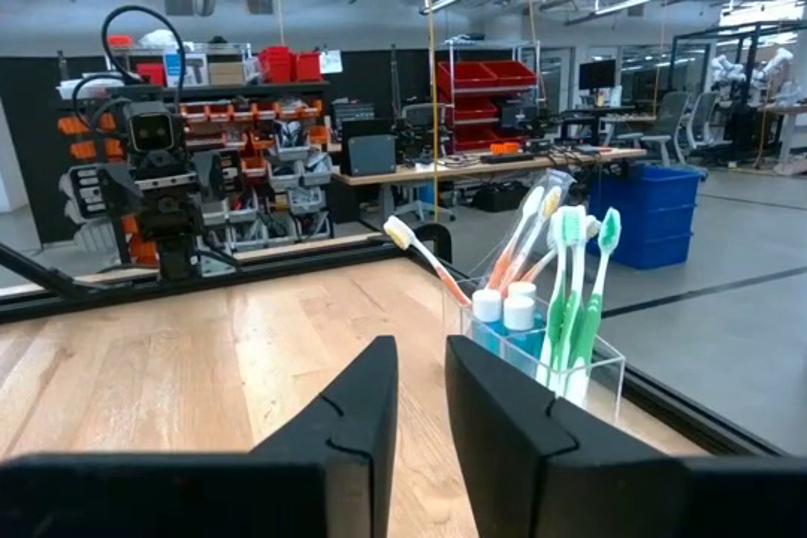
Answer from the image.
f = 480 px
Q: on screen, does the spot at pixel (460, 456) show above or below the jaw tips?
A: below
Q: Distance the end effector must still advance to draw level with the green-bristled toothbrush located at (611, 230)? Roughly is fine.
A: 26 cm
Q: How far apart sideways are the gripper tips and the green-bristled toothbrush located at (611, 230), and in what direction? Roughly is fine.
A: 17 cm to the right
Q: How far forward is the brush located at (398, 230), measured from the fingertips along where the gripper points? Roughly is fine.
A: 35 cm
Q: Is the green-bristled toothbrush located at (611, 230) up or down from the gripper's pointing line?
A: down
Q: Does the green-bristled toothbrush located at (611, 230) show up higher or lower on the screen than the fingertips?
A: higher
